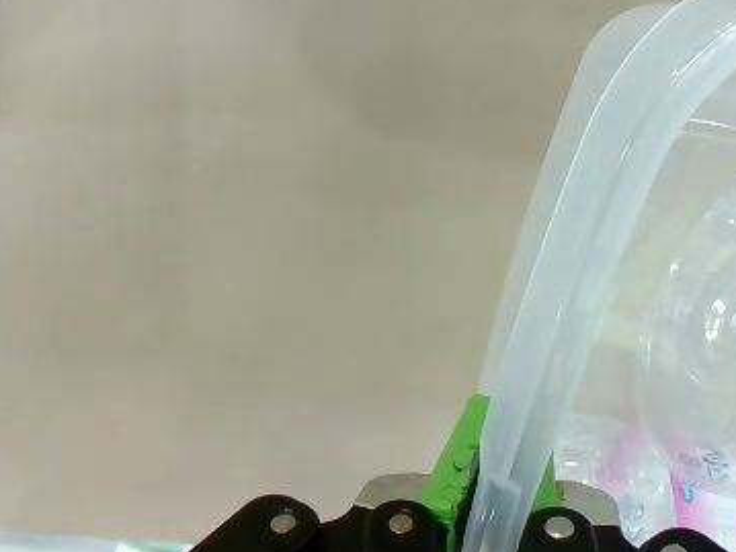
more remote of the spot at column 433, row 296 and the spot at column 488, row 52: the spot at column 433, row 296
the spot at column 316, row 140 distance to camera: 320 mm
the spot at column 181, row 142 depth (from camera): 316 mm
viewer distance to the spot at column 390, row 280: 349 mm
sensor-to-spot at column 242, row 212 distance: 332 mm
